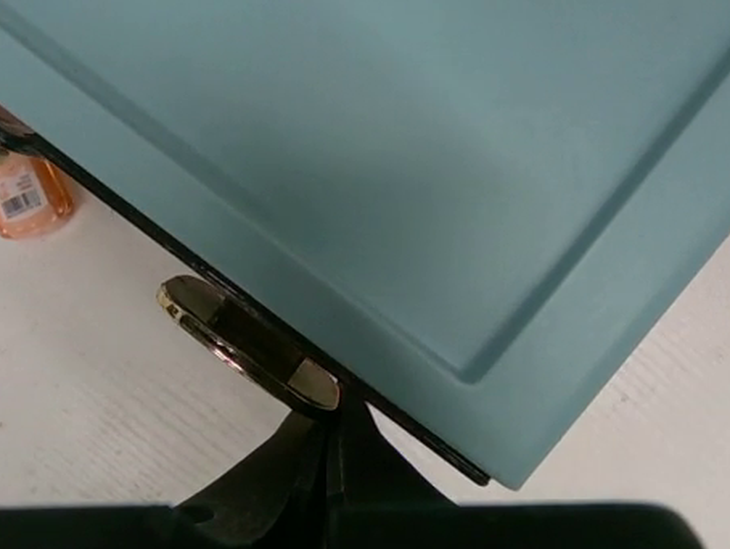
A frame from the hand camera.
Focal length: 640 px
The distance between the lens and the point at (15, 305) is 9.2 inches.
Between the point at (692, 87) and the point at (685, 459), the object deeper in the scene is the point at (685, 459).
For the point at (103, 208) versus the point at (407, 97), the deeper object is the point at (103, 208).
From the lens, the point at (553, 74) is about 3.4 inches away.
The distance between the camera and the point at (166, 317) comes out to 9.2 inches.
